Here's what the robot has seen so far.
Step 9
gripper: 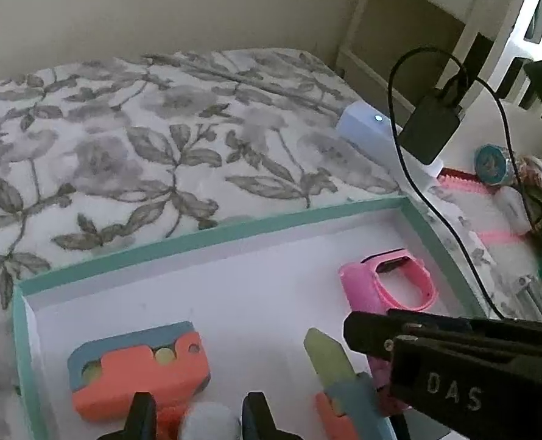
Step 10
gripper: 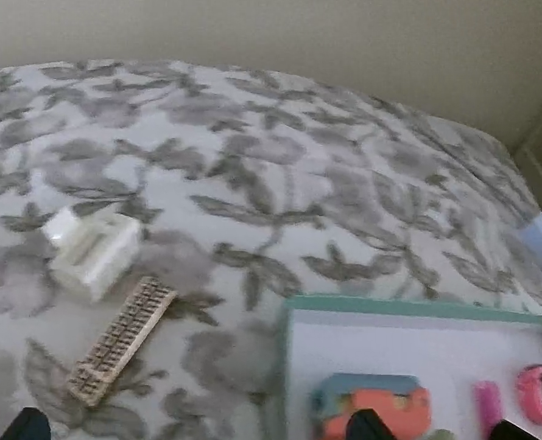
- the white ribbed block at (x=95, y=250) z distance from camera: 19 centimetres
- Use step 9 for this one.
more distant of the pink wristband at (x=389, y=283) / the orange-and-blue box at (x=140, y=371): the pink wristband
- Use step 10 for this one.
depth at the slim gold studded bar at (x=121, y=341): 17 centimetres
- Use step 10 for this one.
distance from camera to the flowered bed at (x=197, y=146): 31 centimetres
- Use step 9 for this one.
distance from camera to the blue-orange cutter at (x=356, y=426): 16 centimetres
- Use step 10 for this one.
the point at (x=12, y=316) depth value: 18 centimetres
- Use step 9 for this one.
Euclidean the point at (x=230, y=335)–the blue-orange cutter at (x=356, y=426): 9 centimetres
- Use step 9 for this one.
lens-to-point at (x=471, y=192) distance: 44 centimetres
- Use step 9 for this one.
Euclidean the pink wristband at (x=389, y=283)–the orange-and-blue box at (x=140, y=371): 19 centimetres
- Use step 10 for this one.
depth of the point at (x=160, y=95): 35 centimetres
